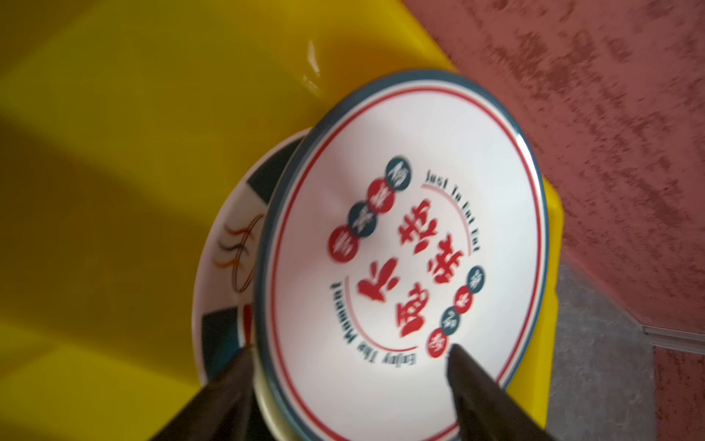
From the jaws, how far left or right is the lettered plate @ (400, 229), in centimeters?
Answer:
right by 3.2 centimeters
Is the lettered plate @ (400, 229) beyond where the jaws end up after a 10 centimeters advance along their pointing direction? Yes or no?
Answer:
no
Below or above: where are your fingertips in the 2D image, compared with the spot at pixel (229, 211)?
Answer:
below
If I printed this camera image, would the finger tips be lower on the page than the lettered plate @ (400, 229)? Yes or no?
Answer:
yes
